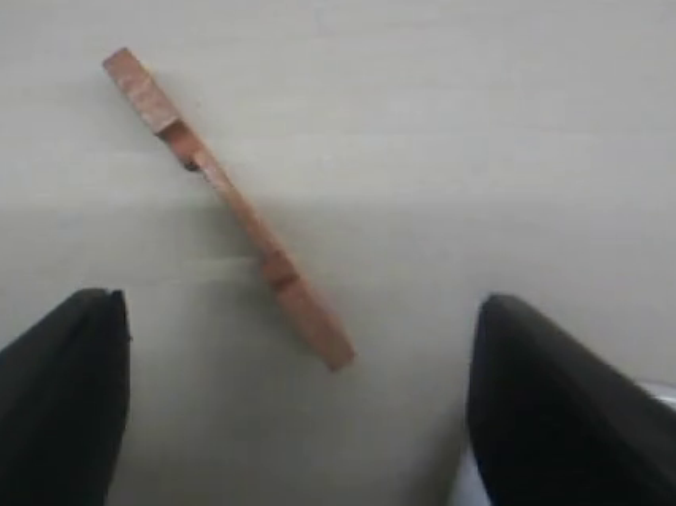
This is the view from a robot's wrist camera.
In camera coordinates, point 562,494 has a depth of 3.5 in.
From where the picture was taken, point 459,245 is about 6.9 in away.
Seen from the camera, point 337,211 lies at a depth of 6.8 in.
The distance between the camera and point 188,338 comes out to 6.7 in.
From the lens, point 576,38 is about 6.9 in away.
The estimated depth of point 70,402 from the camera is 3.7 in.
